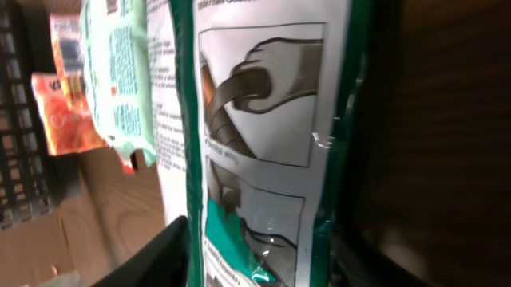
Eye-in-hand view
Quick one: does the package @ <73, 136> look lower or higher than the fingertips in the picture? higher
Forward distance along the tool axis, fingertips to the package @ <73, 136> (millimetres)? 151 millimetres
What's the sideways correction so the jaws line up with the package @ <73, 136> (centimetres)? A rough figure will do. 17 centimetres left
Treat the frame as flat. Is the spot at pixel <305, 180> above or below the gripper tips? above
